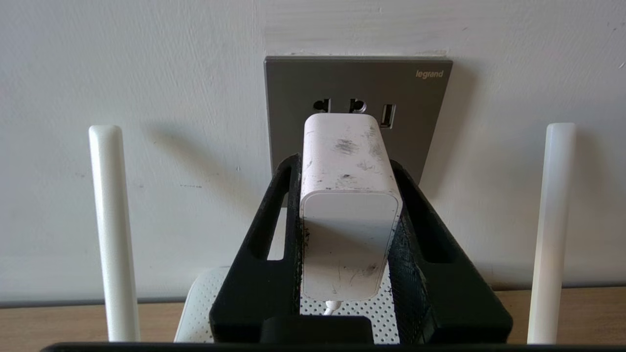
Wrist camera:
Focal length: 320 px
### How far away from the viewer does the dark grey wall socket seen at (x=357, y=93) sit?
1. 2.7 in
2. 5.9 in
2. 5.9 in

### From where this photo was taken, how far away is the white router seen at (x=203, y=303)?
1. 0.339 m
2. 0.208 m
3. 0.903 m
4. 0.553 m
2. 0.208 m

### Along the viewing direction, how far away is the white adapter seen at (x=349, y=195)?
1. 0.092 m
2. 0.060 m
1. 0.092 m

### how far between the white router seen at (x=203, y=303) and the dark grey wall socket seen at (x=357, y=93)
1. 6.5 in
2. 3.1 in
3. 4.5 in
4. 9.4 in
1. 6.5 in

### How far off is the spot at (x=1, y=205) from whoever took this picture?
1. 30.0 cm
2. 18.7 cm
2. 18.7 cm

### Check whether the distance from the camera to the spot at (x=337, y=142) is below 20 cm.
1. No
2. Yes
2. Yes

